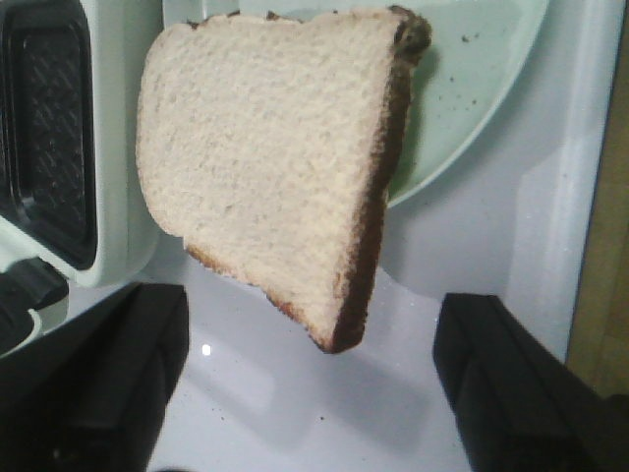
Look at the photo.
(1) I want to know how far the surface at <18, 60> is from the camera.
Solution: The camera is 30cm from the surface at <18, 60>.
(2) I want to know how far the surface at <88, 25> is from the camera.
Solution: The camera is 22cm from the surface at <88, 25>.
(3) I want to know how far the surface at <8, 388> is from the camera.
Solution: The camera is 7cm from the surface at <8, 388>.
(4) I want to know how far the surface at <317, 368> is from the camera.
Solution: The camera is 23cm from the surface at <317, 368>.
(5) I want to know how far the surface at <542, 27> is from the camera.
Solution: The camera is 15cm from the surface at <542, 27>.
